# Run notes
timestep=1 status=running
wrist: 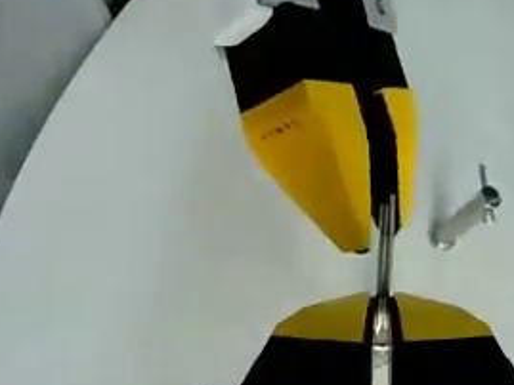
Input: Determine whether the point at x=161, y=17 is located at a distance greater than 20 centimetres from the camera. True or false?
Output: True.
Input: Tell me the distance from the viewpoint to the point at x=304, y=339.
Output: 8.8 centimetres.
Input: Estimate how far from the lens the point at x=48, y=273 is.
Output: 21.2 centimetres.
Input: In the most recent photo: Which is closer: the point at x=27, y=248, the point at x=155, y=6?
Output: The point at x=27, y=248.
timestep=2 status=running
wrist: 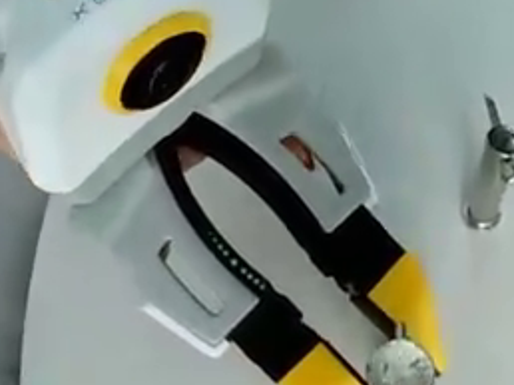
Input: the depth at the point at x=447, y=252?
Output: 17.4 centimetres.
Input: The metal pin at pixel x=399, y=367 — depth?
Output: 10.2 centimetres.
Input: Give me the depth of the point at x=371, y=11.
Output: 26.9 centimetres.
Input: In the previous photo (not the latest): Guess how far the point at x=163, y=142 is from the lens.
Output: 25.8 centimetres.
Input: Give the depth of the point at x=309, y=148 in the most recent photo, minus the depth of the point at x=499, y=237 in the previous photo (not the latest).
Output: -11.0 centimetres.
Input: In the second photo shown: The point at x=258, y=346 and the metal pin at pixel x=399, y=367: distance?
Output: 4.4 centimetres.
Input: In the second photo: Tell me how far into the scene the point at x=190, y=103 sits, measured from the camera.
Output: 12.2 centimetres.
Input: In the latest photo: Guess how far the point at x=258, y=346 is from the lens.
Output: 12.3 centimetres.
